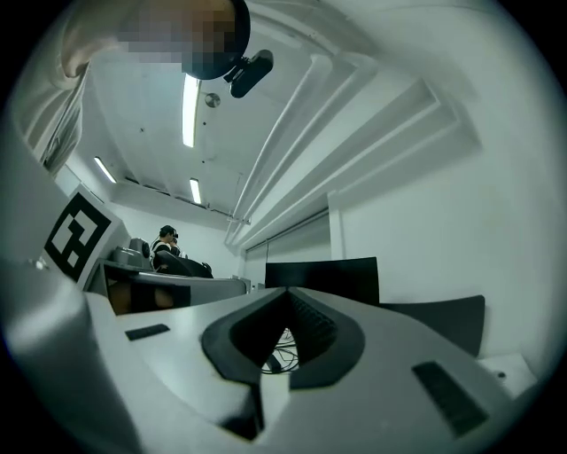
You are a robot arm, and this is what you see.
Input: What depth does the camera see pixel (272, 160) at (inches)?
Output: Somewhere near 94.5 inches.
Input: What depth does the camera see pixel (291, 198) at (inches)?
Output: Somewhere near 59.3 inches.
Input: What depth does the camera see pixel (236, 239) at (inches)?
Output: Somewhere near 149.2 inches.
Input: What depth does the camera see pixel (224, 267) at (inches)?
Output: Somewhere near 167.2 inches.
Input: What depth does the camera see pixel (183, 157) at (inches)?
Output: Somewhere near 99.7 inches.
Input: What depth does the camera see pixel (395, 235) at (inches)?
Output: Somewhere near 21.1 inches.
